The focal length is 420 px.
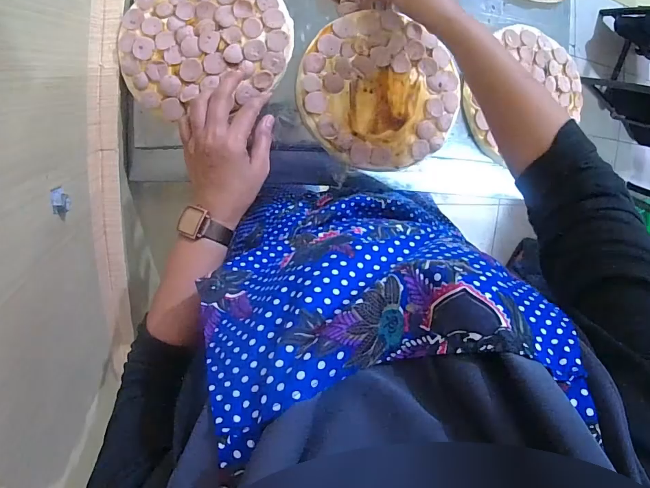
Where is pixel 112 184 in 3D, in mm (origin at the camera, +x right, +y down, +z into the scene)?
(-270, -78, 484)

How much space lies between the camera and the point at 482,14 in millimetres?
482

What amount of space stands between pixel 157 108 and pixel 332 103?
207mm

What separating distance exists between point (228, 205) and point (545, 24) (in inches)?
20.20

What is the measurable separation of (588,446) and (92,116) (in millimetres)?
560

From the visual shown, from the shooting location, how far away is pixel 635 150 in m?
1.450

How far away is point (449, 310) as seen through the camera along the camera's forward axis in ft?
0.715

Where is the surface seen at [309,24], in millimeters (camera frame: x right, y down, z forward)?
(-17, -268, 466)

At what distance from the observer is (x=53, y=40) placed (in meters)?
0.306

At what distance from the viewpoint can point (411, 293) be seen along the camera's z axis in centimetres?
23.2

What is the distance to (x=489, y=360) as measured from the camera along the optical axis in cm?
19.4

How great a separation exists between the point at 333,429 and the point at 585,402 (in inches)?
5.25

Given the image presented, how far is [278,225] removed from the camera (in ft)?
1.657

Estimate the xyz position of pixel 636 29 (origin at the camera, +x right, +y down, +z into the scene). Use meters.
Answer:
(1.327, -0.926, 1.250)

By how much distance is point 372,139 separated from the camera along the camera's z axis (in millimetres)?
497

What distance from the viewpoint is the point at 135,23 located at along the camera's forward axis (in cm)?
41.0
